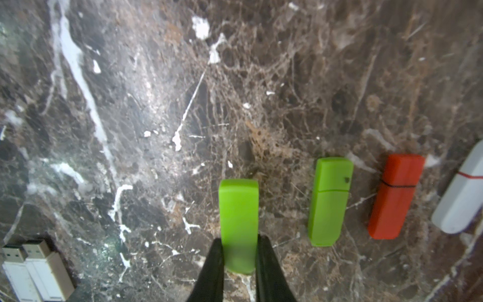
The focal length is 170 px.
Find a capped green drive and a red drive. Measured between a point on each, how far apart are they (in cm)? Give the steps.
Capped green drive: at (329, 201), depth ≈ 10.2 cm
Red drive: at (396, 195), depth ≈ 10.2 cm
Difference in the image plane ≈ 4.0 cm
Depth difference = 10.2 - 10.2 = 0.0 cm
Straight-line distance = sqrt(difference in the image plane^2 + depth difference^2) = sqrt(4.0^2 + 0.0^2) = 4.0 cm
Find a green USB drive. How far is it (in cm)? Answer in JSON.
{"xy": [239, 209], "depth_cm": 7.6}
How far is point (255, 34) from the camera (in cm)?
8.2
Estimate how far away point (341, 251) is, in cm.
12.7
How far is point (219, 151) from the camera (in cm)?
10.1
